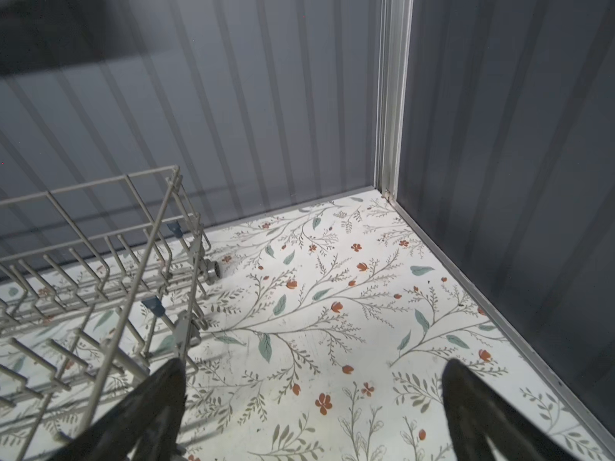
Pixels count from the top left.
est. distance the surface at <125, 143> to the surface at <451, 259>:
55.7 centimetres
the surface at <409, 43> distance from lens:
38.9 centimetres
depth of the surface at <451, 259>:
42.4 centimetres
